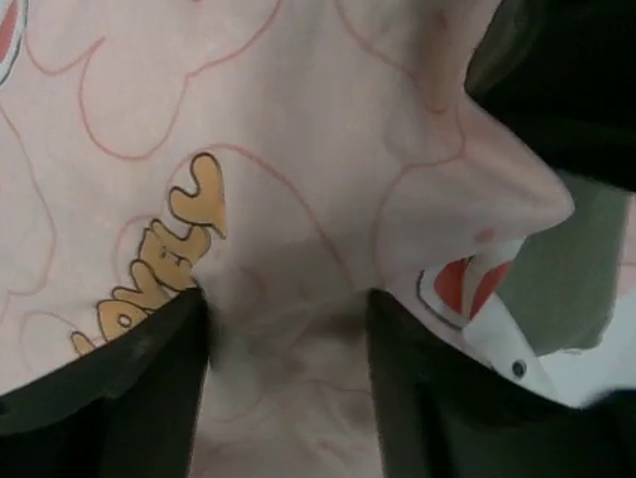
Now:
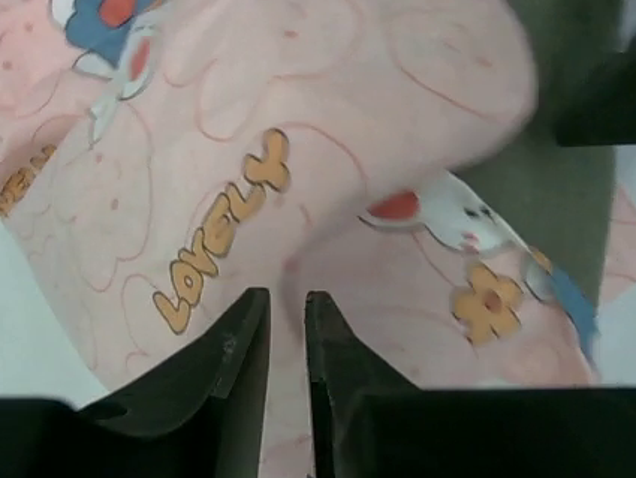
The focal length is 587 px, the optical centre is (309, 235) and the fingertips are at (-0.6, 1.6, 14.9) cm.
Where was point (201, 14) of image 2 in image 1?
out of view
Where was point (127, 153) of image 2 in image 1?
out of view
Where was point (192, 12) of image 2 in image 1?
out of view
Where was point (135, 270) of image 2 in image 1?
[35, 307]
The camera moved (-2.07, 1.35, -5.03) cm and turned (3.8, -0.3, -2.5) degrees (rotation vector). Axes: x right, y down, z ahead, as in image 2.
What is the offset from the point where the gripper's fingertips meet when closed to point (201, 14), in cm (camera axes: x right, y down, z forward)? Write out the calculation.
Same point in image 1: out of view, so can't triangulate
Estimated depth ~ 20.8 cm
Right of the camera = (x - centre x) * depth / focal length = (201 - 309) * 20.8 / 587 = -3.8 cm
Down from the camera = (y - centre y) * depth / focal length = (14 - 235) * 20.8 / 587 = -7.8 cm
Offset = (right, down, depth) - fingertips = (-3.8, -7.8, 20.8) - (-0.6, 1.6, 14.9) = (-3.2, -9.4, 5.9) cm
Between the fingers? no
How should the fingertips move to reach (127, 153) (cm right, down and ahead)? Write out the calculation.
Same point in image 1: out of view, so can't triangulate
Estimated depth ~ 22.3 cm
Right of the camera = (x - centre x) * depth / focal length = (127 - 309) * 22.3 / 587 = -6.9 cm
Down from the camera = (y - centre y) * depth / focal length = (153 - 235) * 22.3 / 587 = -3.1 cm
Offset = (right, down, depth) - fingertips = (-6.9, -3.1, 22.3) - (-0.6, 1.6, 14.9) = (-6.3, -4.7, 7.4) cm
Between the fingers? no
